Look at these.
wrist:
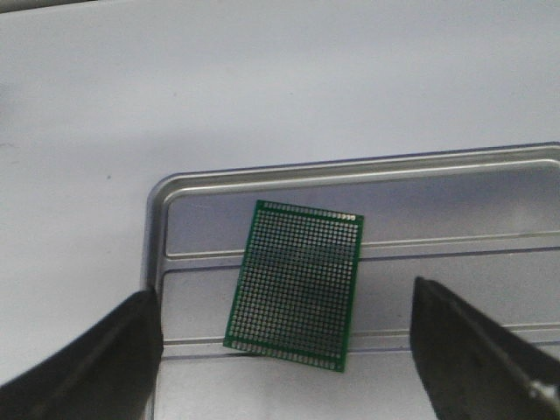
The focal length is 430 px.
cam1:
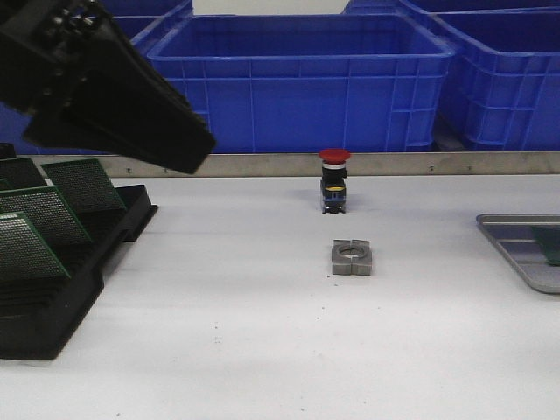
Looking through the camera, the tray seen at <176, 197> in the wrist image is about 25.2 cm away.
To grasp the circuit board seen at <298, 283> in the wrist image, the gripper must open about 6.1 cm.
